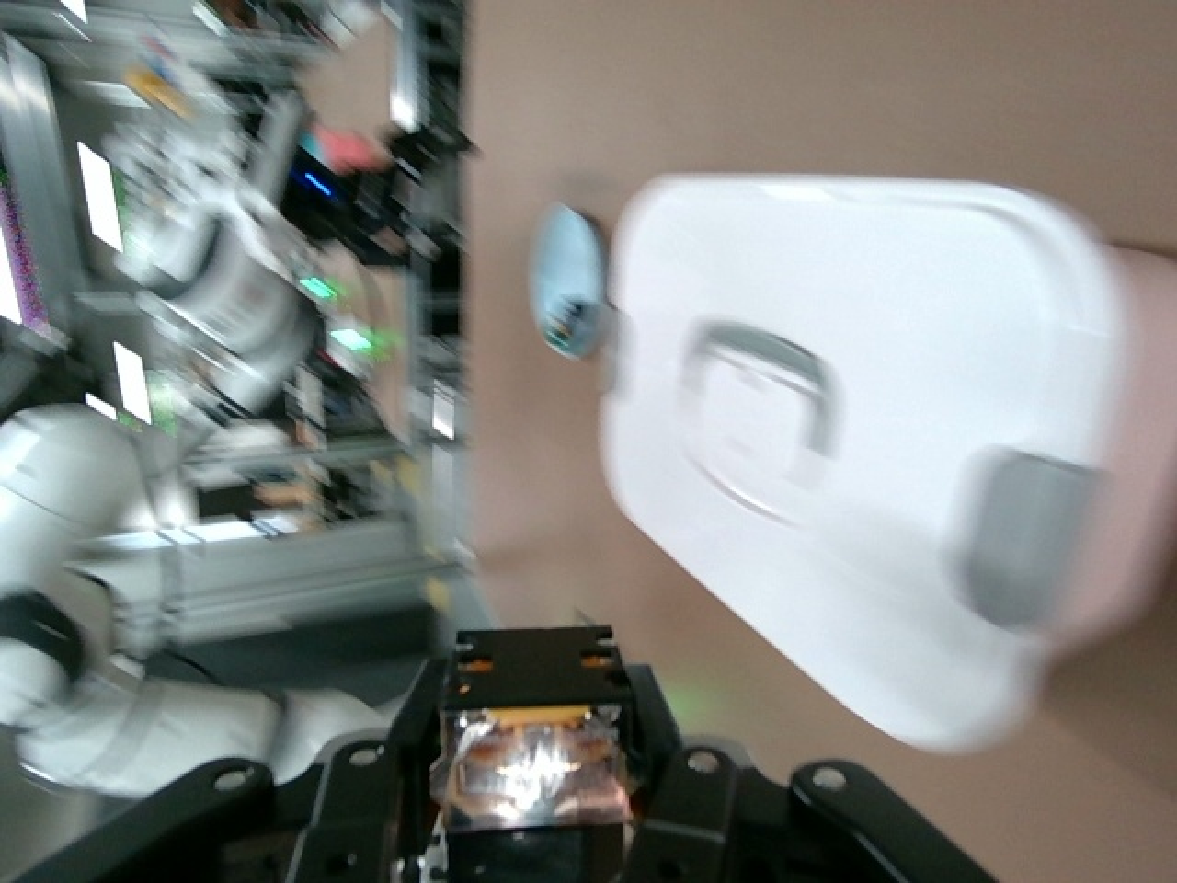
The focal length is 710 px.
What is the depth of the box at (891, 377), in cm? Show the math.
Physical size ≈ 23.1 cm
Edge pixels: (880, 729), (898, 179)
Apparent size = √((898 - 880)² + (729 - 179)²) = 550 px
Depth = focal length × physical size / apparent size = 710 × 23.1 / 550 = 29.8 cm
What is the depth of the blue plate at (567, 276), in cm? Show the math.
Physical size ≈ 18.6 cm
Edge pixels: (571, 208), (571, 357)
Apparent size = 357 - 208 = 149 px
Depth = focal length × physical size / apparent size = 710 × 18.6 / 149 = 88.6 cm
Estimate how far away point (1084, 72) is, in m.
0.357
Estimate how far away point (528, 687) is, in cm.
13.4
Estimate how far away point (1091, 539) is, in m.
0.235
